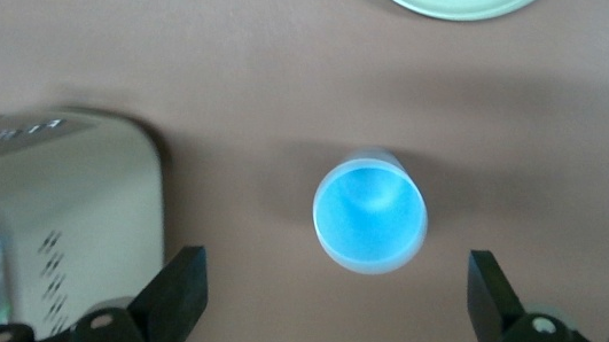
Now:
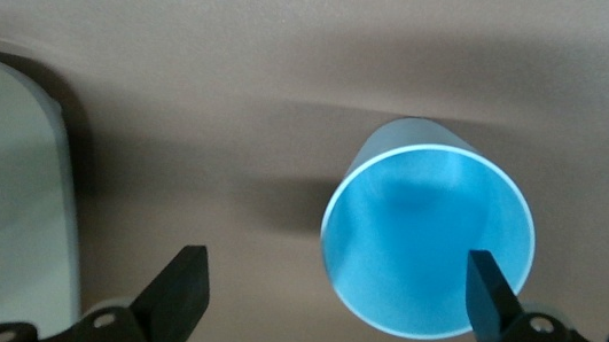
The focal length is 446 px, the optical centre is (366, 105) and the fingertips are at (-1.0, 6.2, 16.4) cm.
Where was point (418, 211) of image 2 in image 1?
[372, 205]
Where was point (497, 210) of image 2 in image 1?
[409, 207]
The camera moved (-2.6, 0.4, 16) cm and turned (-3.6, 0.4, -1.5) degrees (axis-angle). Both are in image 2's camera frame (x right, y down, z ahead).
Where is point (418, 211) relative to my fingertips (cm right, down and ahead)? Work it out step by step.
In image 1: (372, 205)
Lens distortion: small
Without the rotation = (372, 205) rotated by (3.6, -0.4, 1.5) degrees = (367, 176)
Parallax in x = 367 - 418 = -51 px
Pixels from centre = 367 - 366 = 1 px
Depth = (focal length * move right - pixels from centre * move ahead) / parallax = (446 * (-2.6) - 1 * 16) / (-51) = (-1159.6 - 16) / (-51) = -1175.6 / (-51) = 23.1 cm
Right of the camera = (x - centre x) * depth / focal length = (418 - 366) * 23.1 / 446 = 2.7 cm
Down from the camera = (y - centre y) * depth / focal length = (211 - 105) * 23.1 / 446 = 5.5 cm
Offset = (right, down, depth) - fingertips = (2.7, 5.5, 23.1) - (-1.0, 6.2, 16.4) = (3.7, -0.7, 6.7) cm
Between the fingers? no
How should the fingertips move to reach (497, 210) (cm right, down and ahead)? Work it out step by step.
In image 1: (409, 207)
Lens distortion: small
Without the rotation = (409, 207) rotated by (3.6, -0.4, 1.5) degrees = (403, 179)
Parallax in x = 403 - 497 = -94 px
Pixels from centre = 403 - 366 = 37 px
Depth = (focal length * move right - pixels from centre * move ahead) / parallax = (446 * (-2.6) - 37 * 16) / (-94) = (-1159.6 - 592) / (-94) = -1751.6 / (-94) = 18.6 cm
Right of the camera = (x - centre x) * depth / focal length = (497 - 366) * 18.6 / 446 = 5.5 cm
Down from the camera = (y - centre y) * depth / focal length = (210 - 105) * 18.6 / 446 = 4.4 cm
Offset = (right, down, depth) - fingertips = (5.5, 4.4, 18.6) - (-1.0, 6.2, 16.4) = (6.5, -1.8, 2.2) cm
Between the fingers? no
